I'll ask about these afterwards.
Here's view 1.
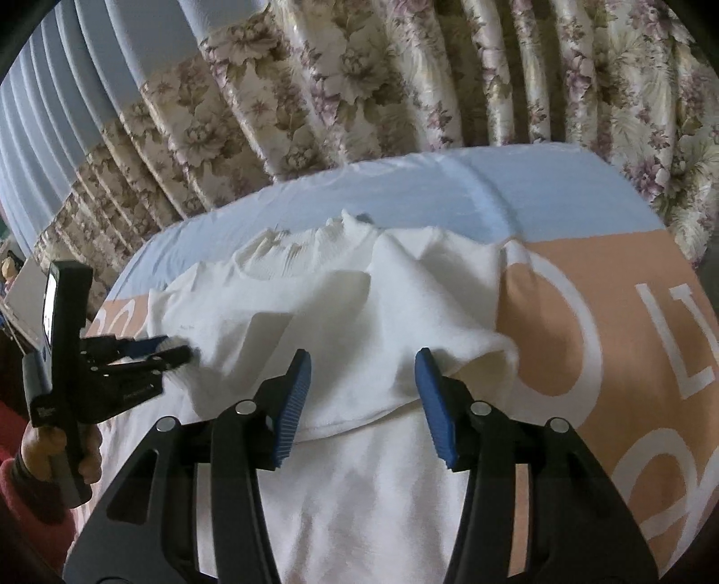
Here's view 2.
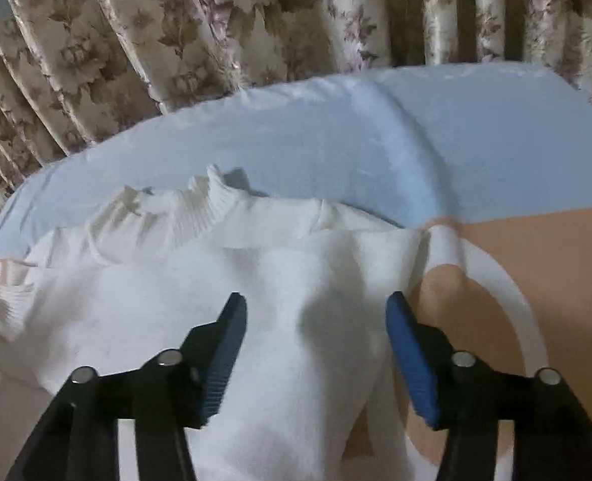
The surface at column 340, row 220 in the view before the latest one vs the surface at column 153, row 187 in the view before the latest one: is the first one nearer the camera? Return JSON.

{"value": true}

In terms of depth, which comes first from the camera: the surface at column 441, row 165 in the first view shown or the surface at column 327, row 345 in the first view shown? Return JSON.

{"value": "surface at column 327, row 345 in the first view shown"}

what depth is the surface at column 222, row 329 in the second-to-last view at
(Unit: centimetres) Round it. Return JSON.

{"value_cm": 23}

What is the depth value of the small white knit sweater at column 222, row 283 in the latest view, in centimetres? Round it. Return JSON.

{"value_cm": 18}

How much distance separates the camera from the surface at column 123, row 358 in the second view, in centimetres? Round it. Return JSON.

{"value_cm": 17}

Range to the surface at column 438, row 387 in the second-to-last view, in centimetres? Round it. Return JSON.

{"value_cm": 9}

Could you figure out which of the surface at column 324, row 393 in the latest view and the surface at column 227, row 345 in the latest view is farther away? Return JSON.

{"value": "surface at column 324, row 393 in the latest view"}

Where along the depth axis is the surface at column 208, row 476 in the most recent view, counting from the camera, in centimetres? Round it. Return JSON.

{"value_cm": 12}

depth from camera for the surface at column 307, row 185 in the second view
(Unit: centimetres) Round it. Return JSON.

{"value_cm": 23}

